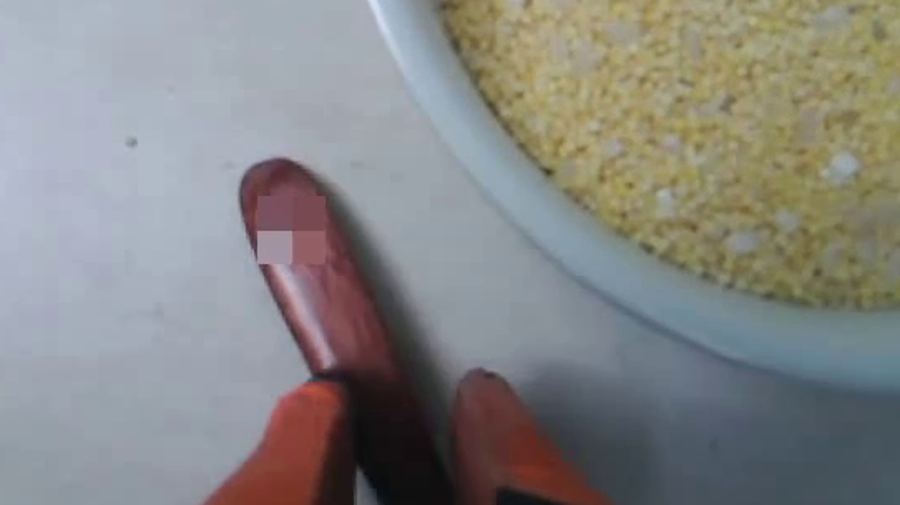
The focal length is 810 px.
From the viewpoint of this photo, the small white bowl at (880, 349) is 8.5 cm away.
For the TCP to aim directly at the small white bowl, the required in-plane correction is 4.8 cm right and 2.9 cm up.
